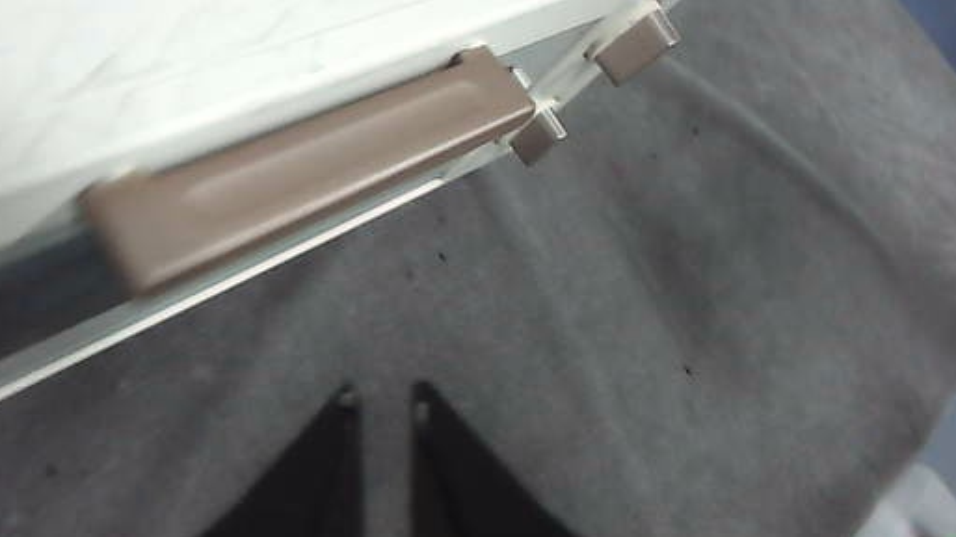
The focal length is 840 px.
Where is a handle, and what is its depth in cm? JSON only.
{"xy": [173, 223], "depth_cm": 19.2}
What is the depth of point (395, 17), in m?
0.232
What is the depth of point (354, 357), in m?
0.409
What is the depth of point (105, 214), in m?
0.188
